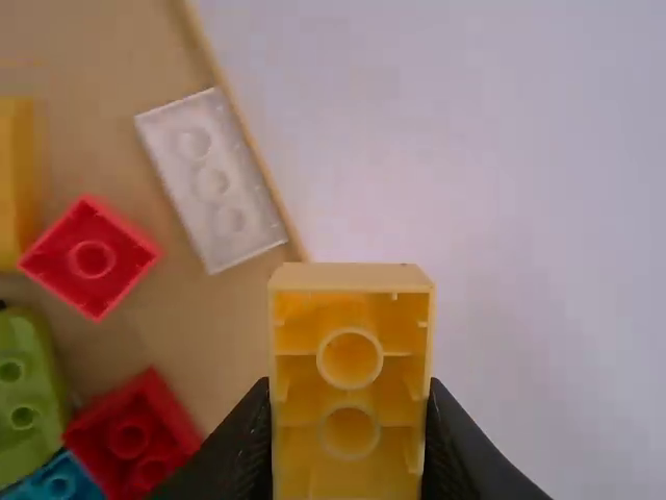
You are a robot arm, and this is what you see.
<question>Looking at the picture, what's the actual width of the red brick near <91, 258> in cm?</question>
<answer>About 3.2 centimetres.</answer>
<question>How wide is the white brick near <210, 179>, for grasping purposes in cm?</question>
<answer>About 3.4 centimetres.</answer>
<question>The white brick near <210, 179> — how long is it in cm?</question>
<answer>About 6.4 centimetres.</answer>
